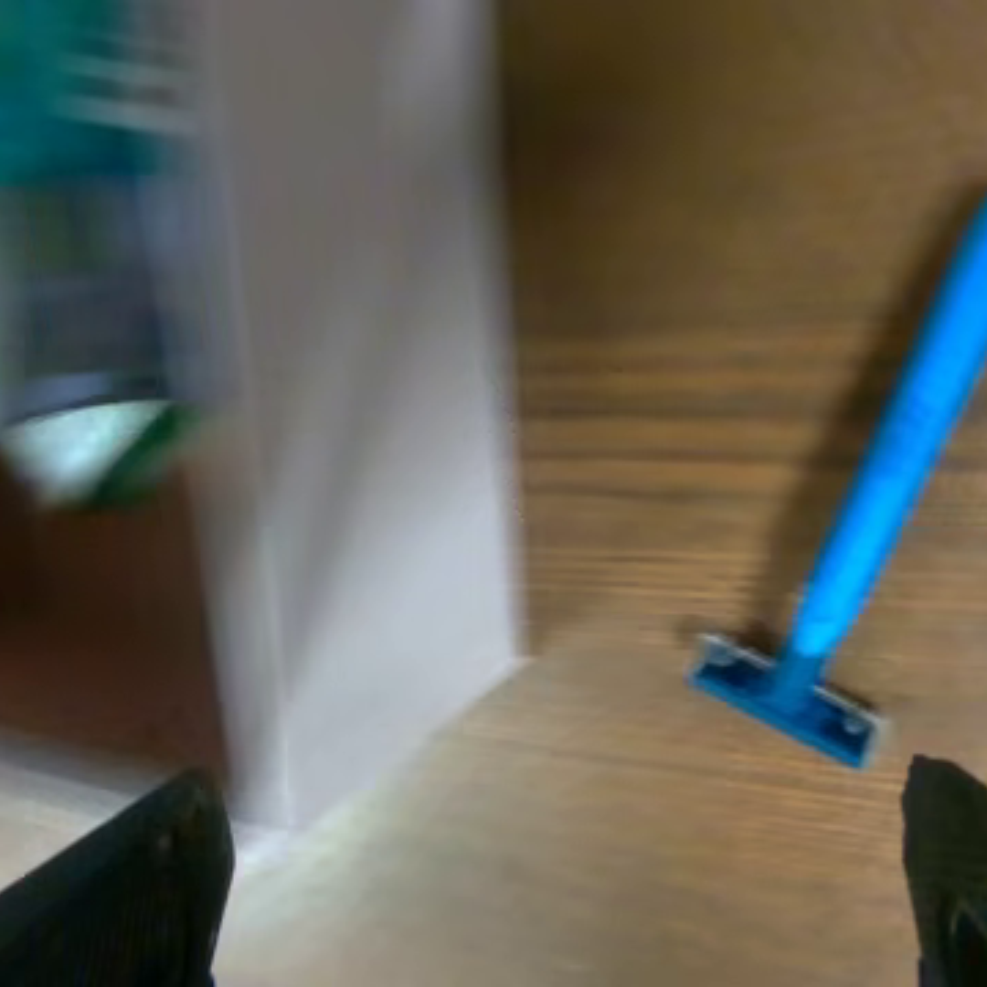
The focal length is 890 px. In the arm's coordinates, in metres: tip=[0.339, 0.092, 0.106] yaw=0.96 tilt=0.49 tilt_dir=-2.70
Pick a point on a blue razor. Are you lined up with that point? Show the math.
Blue razor: at (780, 695)
Spot straight below the gripper: (767, 557)
Error right in the image ≈ 0.007 m
Error up in the image ≈ -0.027 m
Image right, in the arm's axes = (cos(yaw), sin(yaw)) = (cos(0.96), sin(0.96)) = (0.574, 0.819)
Image up, in the arm's axes = (-sin(yaw), cos(yaw)) = (-0.819, 0.574)
Move = error right × image right + error up × image up = 0.007 × (0.574, 0.819) + (-0.027) × (-0.819, 0.574) = (0.026, -0.010) m
Goal = tip + move = (0.339, 0.092) + (0.026, -0.010) = (0.365, 0.082) m
Distance to move = √(0.026² + (-0.010)²) = 0.028 m
Lined up (within 0.02 m)? 0.028 ≥ 0.02, so no
